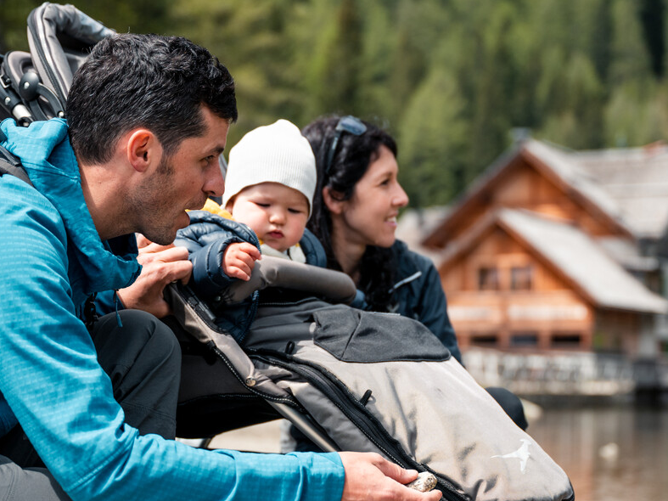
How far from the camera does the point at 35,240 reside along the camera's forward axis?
1.94 m

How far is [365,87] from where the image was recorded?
5505 cm

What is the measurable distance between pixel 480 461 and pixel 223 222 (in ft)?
3.28

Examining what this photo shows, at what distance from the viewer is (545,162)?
39362 mm

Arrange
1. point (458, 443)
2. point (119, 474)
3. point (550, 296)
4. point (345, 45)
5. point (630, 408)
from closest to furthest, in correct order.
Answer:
point (119, 474) < point (458, 443) < point (630, 408) < point (550, 296) < point (345, 45)

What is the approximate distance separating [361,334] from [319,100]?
50413mm

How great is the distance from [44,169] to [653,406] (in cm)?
3182

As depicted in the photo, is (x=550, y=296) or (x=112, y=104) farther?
(x=550, y=296)

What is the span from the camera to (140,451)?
1938mm

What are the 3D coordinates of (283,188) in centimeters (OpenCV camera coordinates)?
(-17, -20, 344)

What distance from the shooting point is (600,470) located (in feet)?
35.0

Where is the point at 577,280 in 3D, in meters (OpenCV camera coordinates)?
(7.83, 0.97, 33.59)

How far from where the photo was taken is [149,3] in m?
23.4

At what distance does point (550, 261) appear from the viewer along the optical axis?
112 ft

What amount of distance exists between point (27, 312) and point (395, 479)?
2.68 ft

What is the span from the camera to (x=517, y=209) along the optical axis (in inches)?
1576

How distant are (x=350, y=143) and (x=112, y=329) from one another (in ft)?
6.12

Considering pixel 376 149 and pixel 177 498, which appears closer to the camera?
pixel 177 498

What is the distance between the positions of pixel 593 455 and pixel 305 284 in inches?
406

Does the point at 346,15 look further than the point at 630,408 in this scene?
Yes

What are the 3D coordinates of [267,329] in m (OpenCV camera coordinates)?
(-0.17, 0.20, 2.73)

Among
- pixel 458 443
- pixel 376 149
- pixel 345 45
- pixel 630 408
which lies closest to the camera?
pixel 458 443

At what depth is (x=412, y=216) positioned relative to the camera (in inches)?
1849
